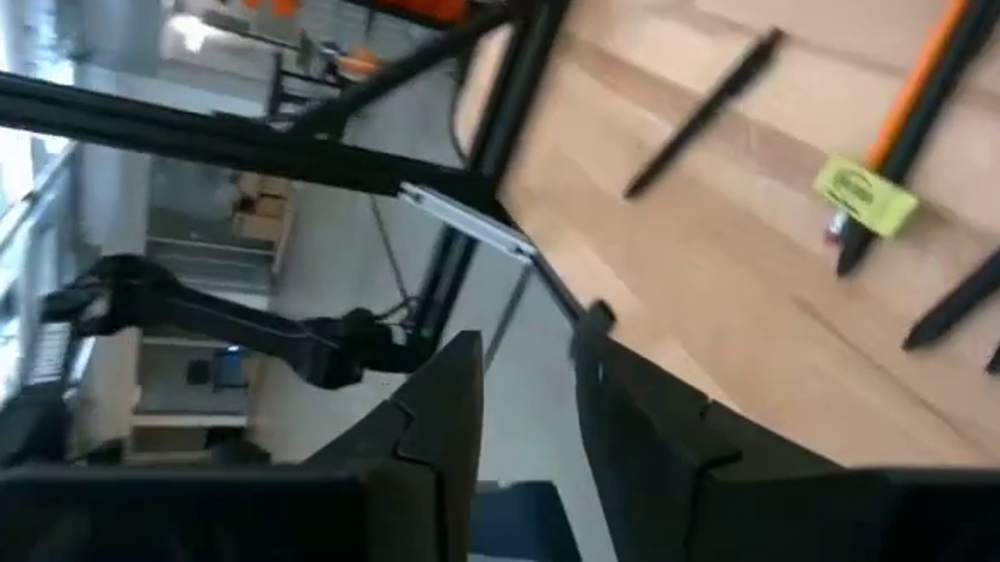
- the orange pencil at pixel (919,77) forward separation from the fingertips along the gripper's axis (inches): 6
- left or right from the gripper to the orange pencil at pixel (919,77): right
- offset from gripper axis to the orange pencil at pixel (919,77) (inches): right by 7 / up by 2
